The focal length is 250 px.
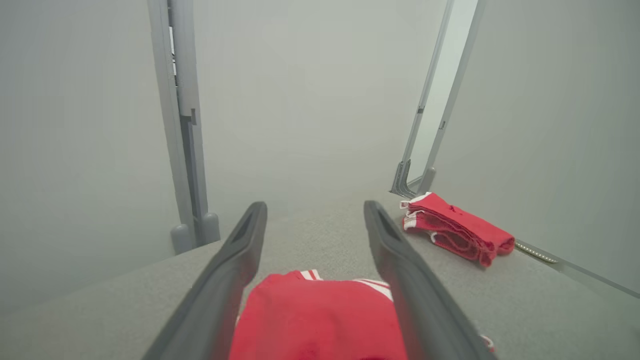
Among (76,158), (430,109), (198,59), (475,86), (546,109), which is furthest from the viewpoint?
(430,109)

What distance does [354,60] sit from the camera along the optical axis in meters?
0.756

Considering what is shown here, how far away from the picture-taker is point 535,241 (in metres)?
0.821

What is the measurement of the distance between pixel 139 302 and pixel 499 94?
1111 mm

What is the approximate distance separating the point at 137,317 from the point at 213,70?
436mm

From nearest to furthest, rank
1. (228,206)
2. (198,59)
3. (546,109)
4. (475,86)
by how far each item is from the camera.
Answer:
(198,59)
(228,206)
(546,109)
(475,86)

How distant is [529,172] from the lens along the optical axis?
0.835m

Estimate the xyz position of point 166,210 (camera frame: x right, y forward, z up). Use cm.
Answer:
(-32.4, 52.7, -7.5)

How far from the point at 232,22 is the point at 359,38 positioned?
1.319 feet

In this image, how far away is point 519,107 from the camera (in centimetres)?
81.7

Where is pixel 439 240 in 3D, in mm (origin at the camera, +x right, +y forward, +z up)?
(194, 398, -105)

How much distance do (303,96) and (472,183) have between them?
786mm

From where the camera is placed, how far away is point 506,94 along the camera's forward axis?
842mm

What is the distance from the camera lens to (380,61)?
84.2 cm

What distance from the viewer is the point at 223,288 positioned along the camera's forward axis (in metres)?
0.067

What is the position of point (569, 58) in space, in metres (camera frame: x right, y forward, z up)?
(0.740, 0.691, 0.346)

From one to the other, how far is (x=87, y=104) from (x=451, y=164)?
1169 millimetres

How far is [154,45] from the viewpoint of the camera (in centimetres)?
40.9

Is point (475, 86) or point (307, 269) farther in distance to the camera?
point (475, 86)

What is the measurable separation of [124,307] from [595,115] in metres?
1.135

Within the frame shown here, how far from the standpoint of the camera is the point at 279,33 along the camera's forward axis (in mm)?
559

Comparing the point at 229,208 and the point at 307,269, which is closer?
the point at 307,269

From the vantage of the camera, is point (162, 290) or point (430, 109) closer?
point (162, 290)
